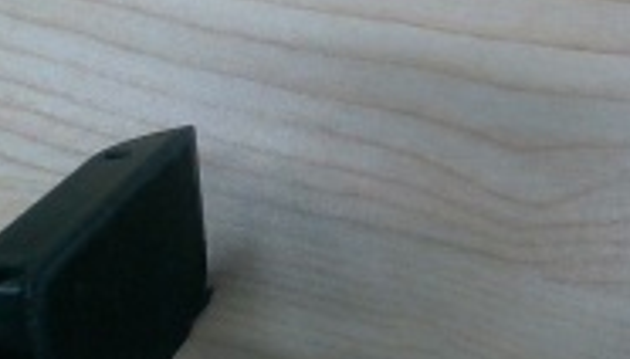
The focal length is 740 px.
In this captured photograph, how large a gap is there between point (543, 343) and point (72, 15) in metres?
0.092

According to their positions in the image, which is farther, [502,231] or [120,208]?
[502,231]

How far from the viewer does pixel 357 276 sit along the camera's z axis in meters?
0.103

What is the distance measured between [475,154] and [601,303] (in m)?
0.028

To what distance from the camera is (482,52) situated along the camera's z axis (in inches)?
4.52

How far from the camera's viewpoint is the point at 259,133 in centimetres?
11.4

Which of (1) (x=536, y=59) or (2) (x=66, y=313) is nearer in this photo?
(2) (x=66, y=313)

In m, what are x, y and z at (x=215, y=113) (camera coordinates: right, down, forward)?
(-0.015, -0.010, 0.117)

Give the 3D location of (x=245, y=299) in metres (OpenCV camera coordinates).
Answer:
(-0.009, 0.016, 0.104)

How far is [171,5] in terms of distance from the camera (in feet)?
0.417

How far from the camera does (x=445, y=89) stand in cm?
11.3

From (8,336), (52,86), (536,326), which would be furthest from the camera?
(52,86)

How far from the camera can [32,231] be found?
2.78 inches

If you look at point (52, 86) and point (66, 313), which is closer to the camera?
point (66, 313)

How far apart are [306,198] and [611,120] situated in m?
0.047

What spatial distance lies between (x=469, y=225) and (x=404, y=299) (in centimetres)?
1.4

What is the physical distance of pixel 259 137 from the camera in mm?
114

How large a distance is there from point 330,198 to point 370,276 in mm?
13

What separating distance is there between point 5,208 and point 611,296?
87 millimetres

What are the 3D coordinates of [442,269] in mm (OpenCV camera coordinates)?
(18, 12, 101)

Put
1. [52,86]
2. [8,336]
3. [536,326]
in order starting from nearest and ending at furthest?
[8,336]
[536,326]
[52,86]

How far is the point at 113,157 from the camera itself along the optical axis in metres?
0.086

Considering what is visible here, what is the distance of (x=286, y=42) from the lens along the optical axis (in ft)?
0.397
